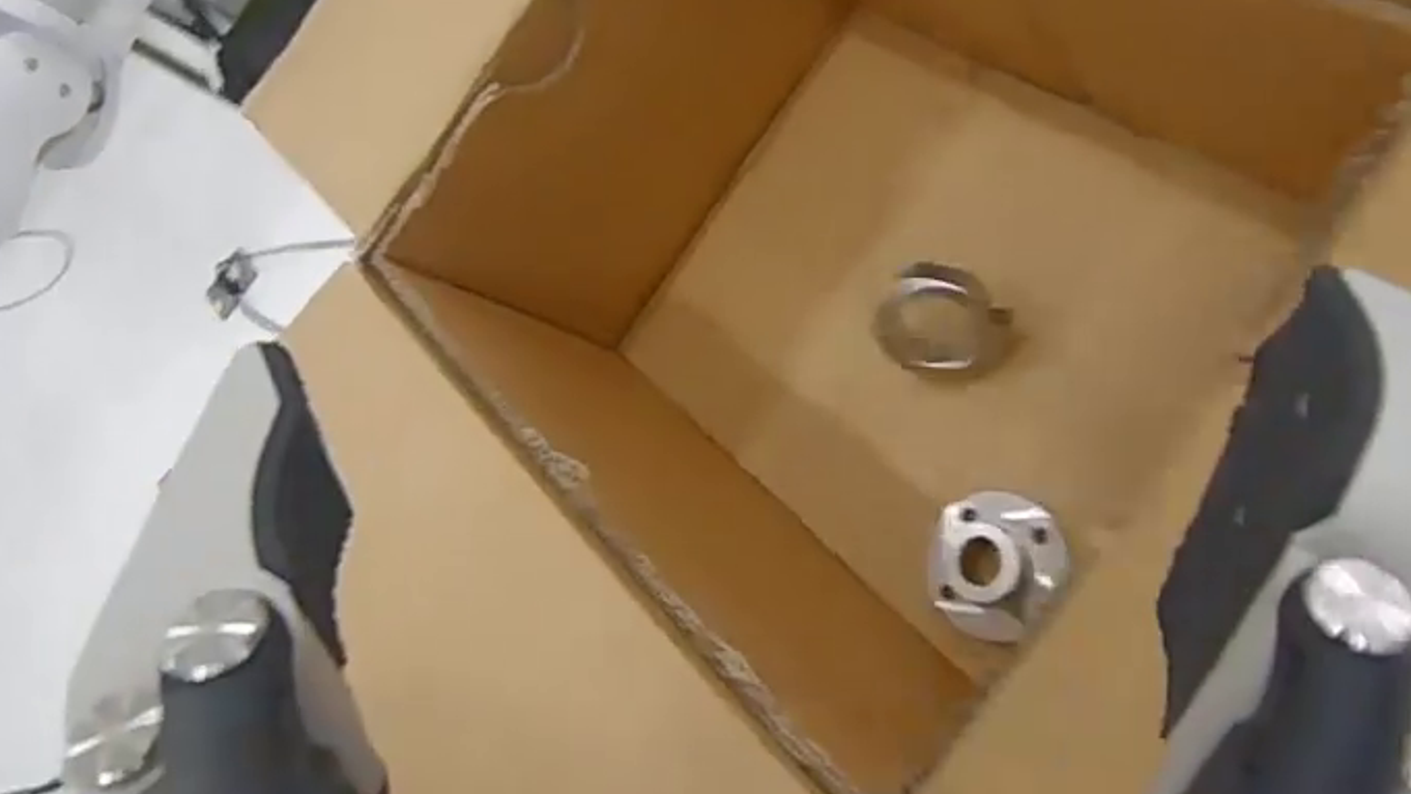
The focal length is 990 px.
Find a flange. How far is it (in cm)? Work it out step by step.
Position in the image: (993, 556)
Endpoints: (983, 643), (1012, 495)
Size in pixels = √((1012 − 983)² + (643 − 495)²) = 151 px
True size ≈ 5.7 cm
Depth = focal length × true size / size in pixels = 990 × 5.7 / 151 = 37.4 cm
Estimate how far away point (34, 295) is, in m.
2.32
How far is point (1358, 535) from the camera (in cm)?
7.5
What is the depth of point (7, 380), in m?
2.23
